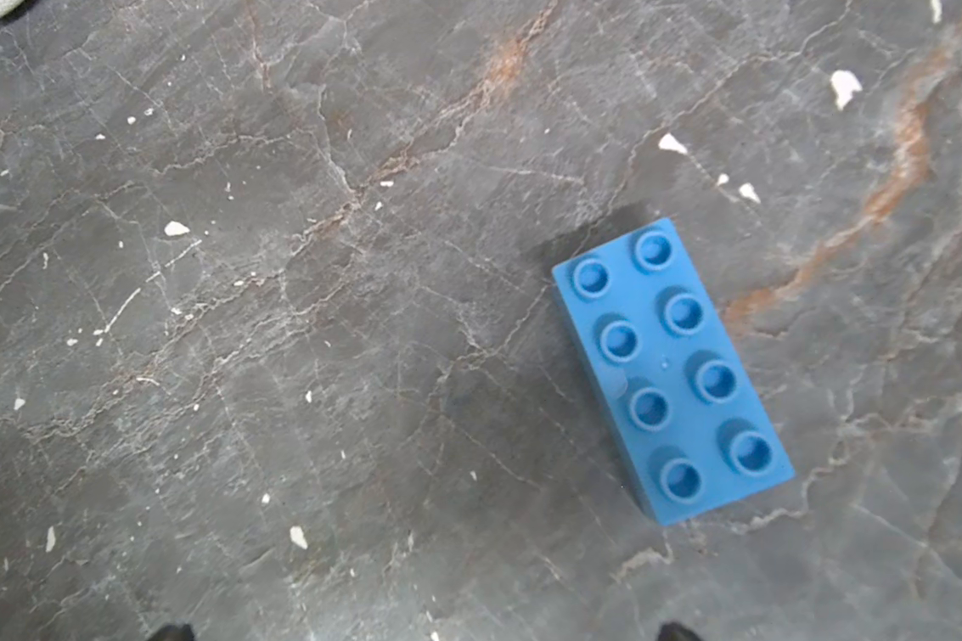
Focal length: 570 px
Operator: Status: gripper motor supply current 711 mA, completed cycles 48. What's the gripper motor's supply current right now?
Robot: The gripper motor's supply current is 711 mA.
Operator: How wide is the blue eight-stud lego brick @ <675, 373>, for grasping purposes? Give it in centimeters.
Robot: 3.3 cm
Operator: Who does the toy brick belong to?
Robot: Can't tell from the photo
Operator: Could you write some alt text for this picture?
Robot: A blue toy brick with round studs rests on a grey, marble-like surface with rusty veins.
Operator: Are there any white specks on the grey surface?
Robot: Yes, white specks are scattered across it.
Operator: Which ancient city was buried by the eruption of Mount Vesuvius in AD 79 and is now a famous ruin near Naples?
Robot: Pompeii
